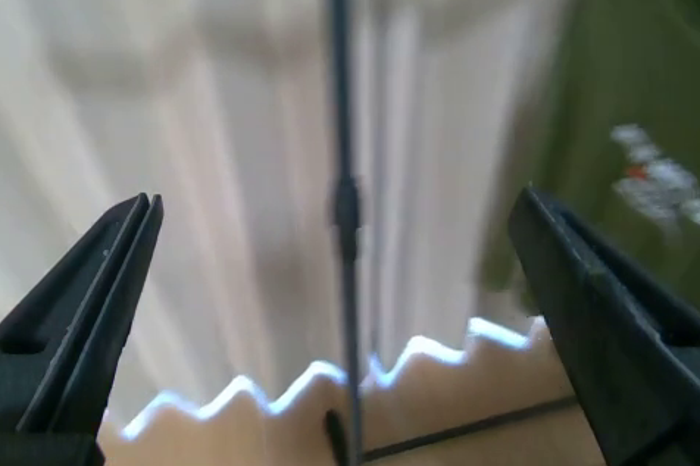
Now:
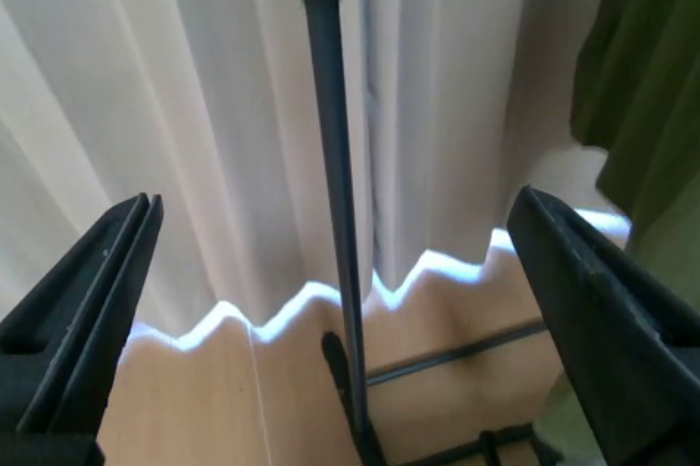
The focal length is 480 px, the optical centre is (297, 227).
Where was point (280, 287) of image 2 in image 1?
[291, 372]
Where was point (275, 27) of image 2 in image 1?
[306, 202]
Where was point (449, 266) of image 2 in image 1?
[436, 350]
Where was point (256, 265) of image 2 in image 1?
[273, 356]
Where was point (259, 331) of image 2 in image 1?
[270, 405]
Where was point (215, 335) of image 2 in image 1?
[230, 408]
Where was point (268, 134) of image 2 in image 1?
[293, 267]
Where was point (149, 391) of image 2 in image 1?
[173, 456]
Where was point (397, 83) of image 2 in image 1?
[396, 232]
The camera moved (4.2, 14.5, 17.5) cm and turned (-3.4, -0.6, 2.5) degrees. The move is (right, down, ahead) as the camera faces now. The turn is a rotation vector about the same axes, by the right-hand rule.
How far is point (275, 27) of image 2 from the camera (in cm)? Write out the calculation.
Match in image 1: (306, 202)
Lens distortion: small
With the camera's turn undone = (306, 202) rotated by (3.4, 0.6, -2.5) degrees = (309, 173)
Shift in y = 173 - 27 = 146 px
Pixels from centre = 173 - 227 = -54 px
Depth = (focal length * move down - pixels from centre * move ahead) / shift = (480 * 14.5 - (-54) * 17.5) / 146 = (6960 - (-945)) / 146 = 7905 / 146 = 54.1 cm
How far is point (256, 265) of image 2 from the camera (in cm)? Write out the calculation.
Match in image 1: (273, 356)
Lens distortion: small
With the camera's turn undone = (273, 356) rotated by (3.4, 0.6, -2.5) degrees = (283, 327)
Shift in y = 327 - 265 = 62 px
Pixels from centre = 327 - 227 = 100 px
Depth = (focal length * move down - pixels from centre * move ahead) / shift = (480 * 14.5 - 100 * 17.5) / 62 = (6960 - 1750) / 62 = 5210 / 62 = 84.0 cm
